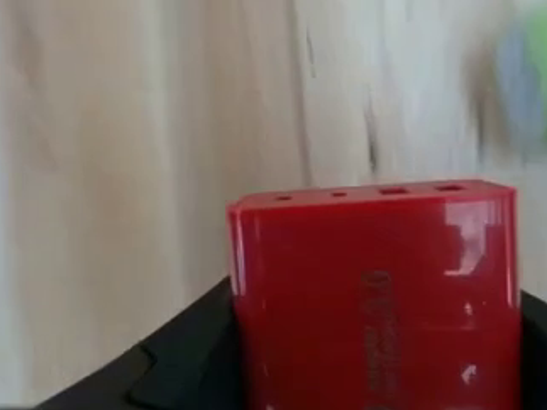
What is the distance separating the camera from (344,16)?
128 mm

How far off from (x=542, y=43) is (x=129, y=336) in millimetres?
113

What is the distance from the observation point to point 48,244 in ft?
0.456

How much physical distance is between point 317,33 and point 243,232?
67 mm

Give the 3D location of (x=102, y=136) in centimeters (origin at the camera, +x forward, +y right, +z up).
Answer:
(13.6, -4.1, 1.6)

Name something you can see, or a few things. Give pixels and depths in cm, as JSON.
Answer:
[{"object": "red block", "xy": [370, 332], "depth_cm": 8.0}]

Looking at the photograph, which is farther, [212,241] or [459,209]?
[212,241]

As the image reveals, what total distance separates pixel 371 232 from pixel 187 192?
0.066 metres

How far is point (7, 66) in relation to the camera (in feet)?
0.453

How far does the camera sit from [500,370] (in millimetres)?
79

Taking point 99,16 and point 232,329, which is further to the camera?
point 99,16

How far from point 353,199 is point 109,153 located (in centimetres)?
7.5

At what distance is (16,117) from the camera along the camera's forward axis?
13.8 centimetres

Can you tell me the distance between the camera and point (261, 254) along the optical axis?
8.1 cm

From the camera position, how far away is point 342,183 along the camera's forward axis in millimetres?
130

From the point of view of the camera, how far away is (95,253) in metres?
0.138

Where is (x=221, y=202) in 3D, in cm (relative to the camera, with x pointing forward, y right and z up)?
(13.4, -1.2, 0.1)
